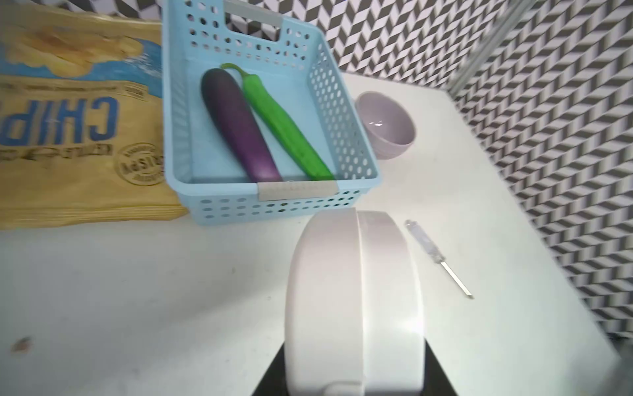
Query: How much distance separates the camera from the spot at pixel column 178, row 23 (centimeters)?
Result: ~29.7 cm
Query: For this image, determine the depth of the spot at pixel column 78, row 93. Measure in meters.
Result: ~0.240 m
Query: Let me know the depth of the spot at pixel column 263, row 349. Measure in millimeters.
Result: ~217 mm
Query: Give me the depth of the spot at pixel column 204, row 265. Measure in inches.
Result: ~9.1 in
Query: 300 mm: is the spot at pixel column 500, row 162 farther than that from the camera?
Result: Yes
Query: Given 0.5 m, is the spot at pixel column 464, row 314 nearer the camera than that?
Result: Yes
